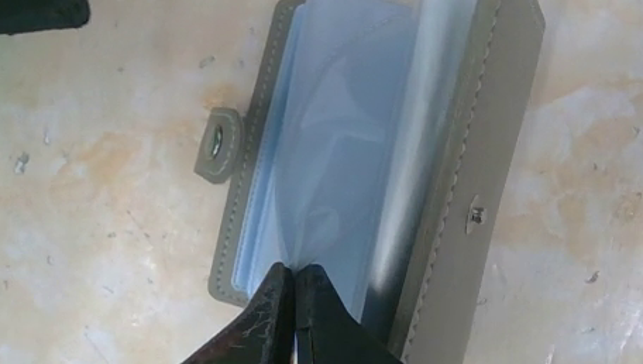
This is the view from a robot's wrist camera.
(1) Find the distance between the card holder at (381, 130) and the surface at (129, 175). Use a full sentence.
Solution: The segment joining the card holder at (381, 130) and the surface at (129, 175) has a length of 11.6 centimetres.
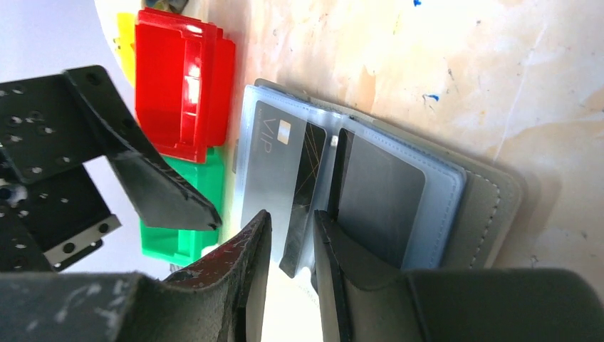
(2) Find the distance between the surface at (295, 328) and the card holder at (399, 185). Use a full sentence.
Solution: The segment joining the surface at (295, 328) and the card holder at (399, 185) has a length of 13.2 centimetres.
